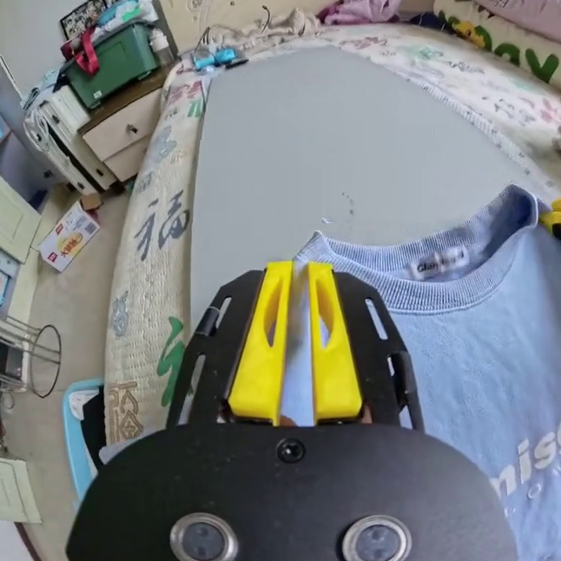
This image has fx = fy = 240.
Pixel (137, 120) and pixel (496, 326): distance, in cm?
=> My estimate is 127.7 centimetres.
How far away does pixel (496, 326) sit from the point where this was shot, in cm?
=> The camera is 13.5 centimetres from pixel (496, 326).
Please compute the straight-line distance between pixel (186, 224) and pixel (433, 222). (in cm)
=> I get 28.4 centimetres.
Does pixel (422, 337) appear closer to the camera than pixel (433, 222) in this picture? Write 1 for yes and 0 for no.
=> 1
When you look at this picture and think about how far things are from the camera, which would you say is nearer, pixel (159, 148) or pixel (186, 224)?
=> Pixel (186, 224) is closer.
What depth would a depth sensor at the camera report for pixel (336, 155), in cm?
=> Approximately 27.0 centimetres.
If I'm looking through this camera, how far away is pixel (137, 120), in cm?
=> I'd say 82.0 centimetres.
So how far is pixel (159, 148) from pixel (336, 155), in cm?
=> It comes to 39.3 centimetres.
